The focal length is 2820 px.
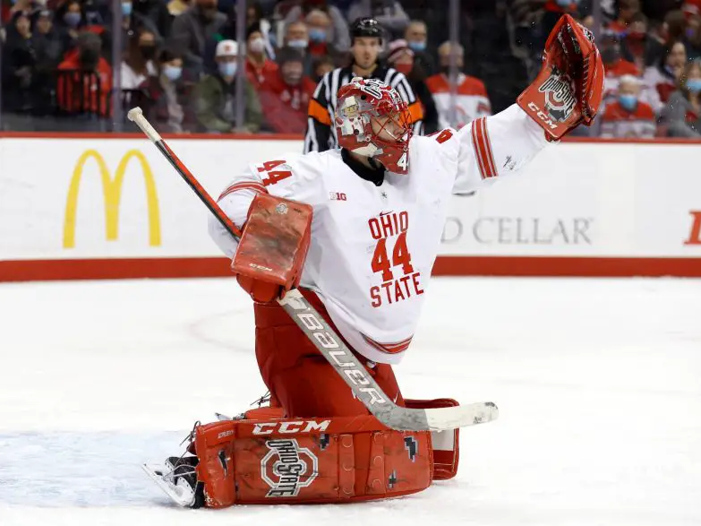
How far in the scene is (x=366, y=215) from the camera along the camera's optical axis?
624 cm

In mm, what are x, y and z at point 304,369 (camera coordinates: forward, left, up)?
(6343, 103, -239)

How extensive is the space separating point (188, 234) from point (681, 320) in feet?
12.7

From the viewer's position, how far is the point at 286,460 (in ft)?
20.0

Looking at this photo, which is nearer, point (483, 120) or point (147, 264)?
point (483, 120)

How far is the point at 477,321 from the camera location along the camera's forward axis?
41.7 ft

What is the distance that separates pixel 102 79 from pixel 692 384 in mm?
6896

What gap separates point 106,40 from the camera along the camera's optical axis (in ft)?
51.6

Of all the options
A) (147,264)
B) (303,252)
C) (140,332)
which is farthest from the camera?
(147,264)

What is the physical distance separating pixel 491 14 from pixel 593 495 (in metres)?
10.7

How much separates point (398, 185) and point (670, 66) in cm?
1094

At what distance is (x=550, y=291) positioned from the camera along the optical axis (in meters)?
15.1

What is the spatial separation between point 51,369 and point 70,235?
18.7 feet

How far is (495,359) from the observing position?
10.5 metres

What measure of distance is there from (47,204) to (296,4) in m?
2.06

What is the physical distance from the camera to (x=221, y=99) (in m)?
16.3

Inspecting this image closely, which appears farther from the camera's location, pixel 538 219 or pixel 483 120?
pixel 538 219

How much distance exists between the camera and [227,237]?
6.06 m

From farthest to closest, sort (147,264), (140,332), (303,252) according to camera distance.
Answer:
1. (147,264)
2. (140,332)
3. (303,252)

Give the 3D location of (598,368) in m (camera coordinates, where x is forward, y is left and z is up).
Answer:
(10.17, -0.89, -0.38)

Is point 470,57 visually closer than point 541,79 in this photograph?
No

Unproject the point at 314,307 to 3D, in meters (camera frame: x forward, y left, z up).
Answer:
(6.34, 0.08, -0.10)

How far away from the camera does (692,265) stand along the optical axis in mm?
16771
